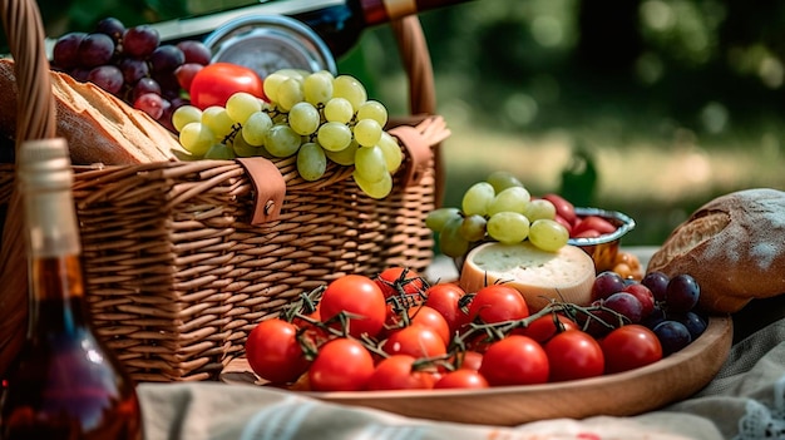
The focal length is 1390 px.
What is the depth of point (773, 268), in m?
1.005
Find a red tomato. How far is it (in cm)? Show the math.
Position in the image: (223, 84)
Edges: (188, 90), (260, 78)
Size in the image = √((260 - 188)² + (90 - 78)²) = 73 px
Real size ≈ 5.8 cm
Distance from the camera = focal length × real size / size in the image = 1390 × 5.8 / 73 = 110.4 cm
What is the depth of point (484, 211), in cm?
113.1
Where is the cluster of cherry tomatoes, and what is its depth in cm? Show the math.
Position in the image: (434, 339)
Edges: (250, 335), (660, 346)
Size in the image = √((660 - 250)² + (346 - 335)²) = 410 px
Real size ≈ 27.0 cm
Distance from the camera = focal length × real size / size in the image = 1390 × 27.0 / 410 = 91.5 cm
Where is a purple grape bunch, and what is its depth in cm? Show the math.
Position in the image: (133, 65)
Edges: (54, 44), (189, 79)
Size in the image = √((189 - 54)² + (79 - 44)²) = 139 px
Real size ≈ 11.4 cm
Distance from the camera = focal length × real size / size in the image = 1390 × 11.4 / 139 = 114.0 cm
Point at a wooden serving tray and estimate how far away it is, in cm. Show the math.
Position in the image: (548, 396)
Edges: (225, 381), (717, 370)
Size in the image = √((717 - 225)² + (381 - 370)²) = 492 px
Real size ≈ 31.3 cm
Distance from the camera = focal length × real size / size in the image = 1390 × 31.3 / 492 = 88.4 cm
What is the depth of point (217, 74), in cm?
110.3
